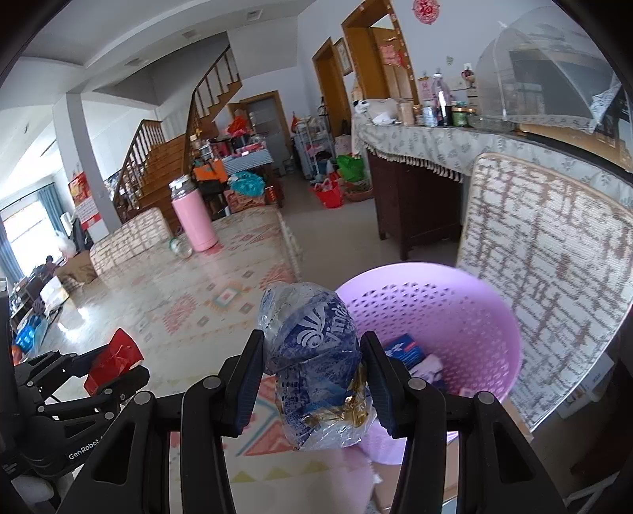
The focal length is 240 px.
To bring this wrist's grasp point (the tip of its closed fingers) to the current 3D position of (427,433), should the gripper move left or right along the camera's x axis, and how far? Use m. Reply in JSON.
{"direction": "right", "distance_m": 0.030}

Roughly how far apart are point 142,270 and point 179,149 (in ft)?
13.705

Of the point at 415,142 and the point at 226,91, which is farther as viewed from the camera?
the point at 226,91

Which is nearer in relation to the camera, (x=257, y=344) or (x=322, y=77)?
(x=257, y=344)

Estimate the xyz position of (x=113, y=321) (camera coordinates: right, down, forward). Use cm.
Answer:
(-43.7, 10.7, 39.5)

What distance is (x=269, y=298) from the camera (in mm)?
119

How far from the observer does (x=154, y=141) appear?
3.782 meters

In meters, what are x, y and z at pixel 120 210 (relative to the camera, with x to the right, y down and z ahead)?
(-2.739, -0.887, 2.590)

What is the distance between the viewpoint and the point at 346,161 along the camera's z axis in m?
2.722

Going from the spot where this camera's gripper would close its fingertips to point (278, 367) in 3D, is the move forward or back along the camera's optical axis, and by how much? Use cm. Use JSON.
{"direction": "back", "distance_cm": 3.0}

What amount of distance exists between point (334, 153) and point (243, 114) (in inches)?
77.96

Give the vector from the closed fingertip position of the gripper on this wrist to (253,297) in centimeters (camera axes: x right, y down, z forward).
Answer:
(-8.7, 0.0, 21.7)

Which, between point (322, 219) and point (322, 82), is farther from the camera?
point (322, 82)

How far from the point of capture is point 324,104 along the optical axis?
3.173 metres

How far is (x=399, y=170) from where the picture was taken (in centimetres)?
121.5

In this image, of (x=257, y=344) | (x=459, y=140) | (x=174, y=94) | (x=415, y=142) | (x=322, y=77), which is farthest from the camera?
(x=174, y=94)

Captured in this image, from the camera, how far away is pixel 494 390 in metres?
0.173

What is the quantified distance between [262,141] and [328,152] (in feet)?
4.300

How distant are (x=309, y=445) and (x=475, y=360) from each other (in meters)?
0.268

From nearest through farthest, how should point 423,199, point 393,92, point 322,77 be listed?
point 423,199, point 393,92, point 322,77

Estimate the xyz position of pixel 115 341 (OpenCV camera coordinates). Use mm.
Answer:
(-178, 62, 160)

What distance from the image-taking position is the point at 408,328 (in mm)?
338

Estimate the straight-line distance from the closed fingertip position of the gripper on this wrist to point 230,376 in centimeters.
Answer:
6.0

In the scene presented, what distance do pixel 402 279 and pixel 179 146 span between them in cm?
475.5

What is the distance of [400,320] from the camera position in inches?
13.09

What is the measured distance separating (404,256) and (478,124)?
3.527ft

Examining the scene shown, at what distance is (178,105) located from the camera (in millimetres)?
3722
